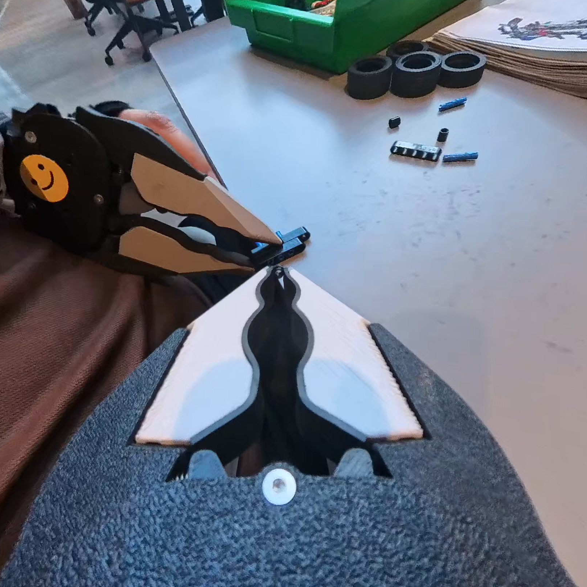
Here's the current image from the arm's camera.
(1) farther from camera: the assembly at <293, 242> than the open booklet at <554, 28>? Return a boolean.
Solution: false
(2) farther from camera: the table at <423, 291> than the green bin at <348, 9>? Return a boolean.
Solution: false
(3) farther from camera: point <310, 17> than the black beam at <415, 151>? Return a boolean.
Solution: true
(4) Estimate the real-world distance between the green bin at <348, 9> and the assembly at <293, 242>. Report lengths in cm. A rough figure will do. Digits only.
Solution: 26
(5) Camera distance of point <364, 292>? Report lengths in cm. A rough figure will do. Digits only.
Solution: 19
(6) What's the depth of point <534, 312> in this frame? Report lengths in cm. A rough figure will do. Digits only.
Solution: 17
